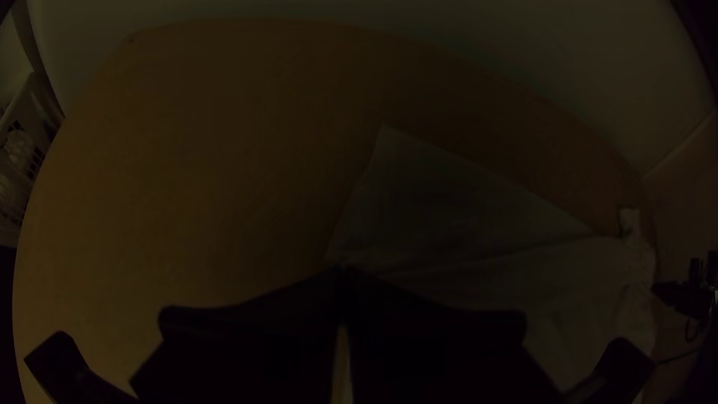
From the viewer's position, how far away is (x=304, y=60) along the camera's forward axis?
20.2cm

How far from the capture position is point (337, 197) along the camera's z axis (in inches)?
5.97

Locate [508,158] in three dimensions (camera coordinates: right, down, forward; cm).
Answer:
(15.0, -4.2, 19.7)

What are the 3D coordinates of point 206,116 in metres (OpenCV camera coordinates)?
(-0.099, -0.065, 0.161)

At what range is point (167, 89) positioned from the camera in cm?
16.7

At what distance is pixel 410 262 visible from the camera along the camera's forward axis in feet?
0.416

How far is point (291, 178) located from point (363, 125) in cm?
6.7

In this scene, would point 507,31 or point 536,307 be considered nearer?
point 536,307

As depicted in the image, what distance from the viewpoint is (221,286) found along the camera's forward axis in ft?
0.394

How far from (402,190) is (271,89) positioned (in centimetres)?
12.5

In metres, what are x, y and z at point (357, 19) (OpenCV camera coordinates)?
(0.017, -0.226, 0.254)

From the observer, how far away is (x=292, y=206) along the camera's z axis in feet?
0.476

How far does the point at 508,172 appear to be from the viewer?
19.0cm

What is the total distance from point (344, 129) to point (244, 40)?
15.5 cm

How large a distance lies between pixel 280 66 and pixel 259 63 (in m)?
0.020

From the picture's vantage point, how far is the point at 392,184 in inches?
5.89

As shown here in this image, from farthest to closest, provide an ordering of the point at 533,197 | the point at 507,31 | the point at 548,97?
the point at 548,97, the point at 507,31, the point at 533,197

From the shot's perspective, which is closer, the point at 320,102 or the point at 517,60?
the point at 320,102

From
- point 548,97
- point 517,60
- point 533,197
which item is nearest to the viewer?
point 533,197

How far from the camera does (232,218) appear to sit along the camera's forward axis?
13.6 cm

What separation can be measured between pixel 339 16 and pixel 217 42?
14.7 cm

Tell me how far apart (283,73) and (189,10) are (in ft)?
0.660
